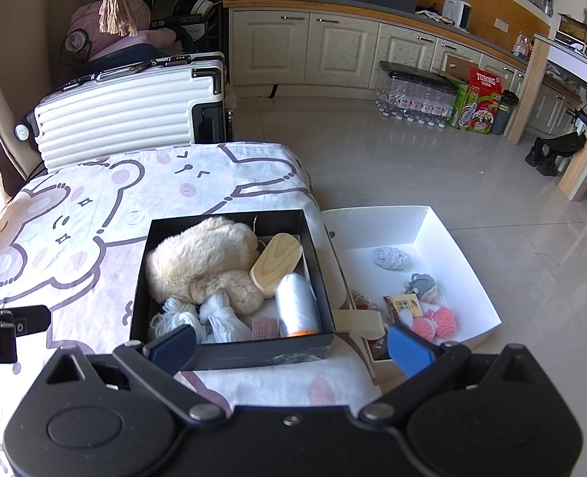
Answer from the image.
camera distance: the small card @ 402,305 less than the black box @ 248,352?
no
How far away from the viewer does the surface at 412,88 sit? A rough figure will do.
118 centimetres
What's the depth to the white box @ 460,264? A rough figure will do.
52 centimetres
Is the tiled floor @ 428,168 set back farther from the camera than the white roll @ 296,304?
yes
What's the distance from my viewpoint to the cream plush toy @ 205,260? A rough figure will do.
31 centimetres
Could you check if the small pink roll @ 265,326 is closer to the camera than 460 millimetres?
yes
